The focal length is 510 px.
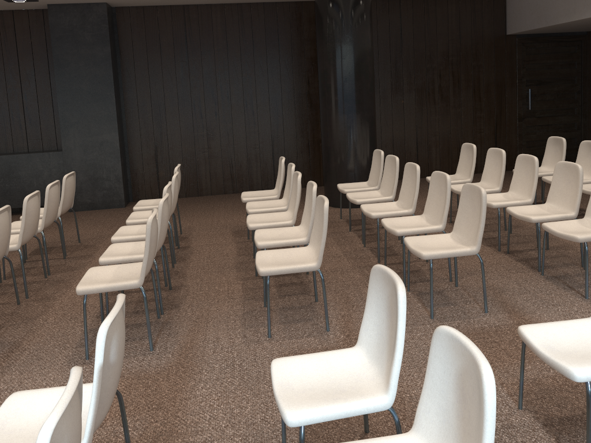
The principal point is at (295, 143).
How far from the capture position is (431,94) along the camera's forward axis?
891cm

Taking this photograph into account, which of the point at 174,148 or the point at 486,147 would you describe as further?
the point at 486,147

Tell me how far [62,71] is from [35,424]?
6540 mm

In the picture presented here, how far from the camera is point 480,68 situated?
900 centimetres

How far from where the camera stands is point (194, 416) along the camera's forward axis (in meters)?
2.69

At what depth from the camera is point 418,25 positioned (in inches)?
345

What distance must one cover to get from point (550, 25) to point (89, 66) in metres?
7.10

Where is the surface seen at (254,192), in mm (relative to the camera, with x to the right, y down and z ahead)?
(-505, 607, 6196)

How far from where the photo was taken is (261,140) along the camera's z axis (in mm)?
8551

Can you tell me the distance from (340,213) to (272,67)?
10.1ft

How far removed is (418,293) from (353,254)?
1.12 meters

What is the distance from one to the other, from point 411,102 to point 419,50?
0.91 metres

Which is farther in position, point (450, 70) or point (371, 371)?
point (450, 70)

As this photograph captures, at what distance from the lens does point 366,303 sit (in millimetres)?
2349

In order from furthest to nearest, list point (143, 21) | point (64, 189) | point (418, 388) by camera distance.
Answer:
point (143, 21)
point (64, 189)
point (418, 388)

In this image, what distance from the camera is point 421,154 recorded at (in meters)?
9.00

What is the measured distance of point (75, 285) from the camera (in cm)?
469

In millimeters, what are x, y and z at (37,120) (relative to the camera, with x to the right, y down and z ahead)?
(-4075, -366, 7998)

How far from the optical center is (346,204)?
7.08 meters

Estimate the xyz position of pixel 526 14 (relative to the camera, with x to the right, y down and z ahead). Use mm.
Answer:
(3831, -2150, 8405)

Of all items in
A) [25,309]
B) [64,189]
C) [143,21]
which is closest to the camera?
[25,309]

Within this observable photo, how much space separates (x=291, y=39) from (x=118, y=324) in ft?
23.0
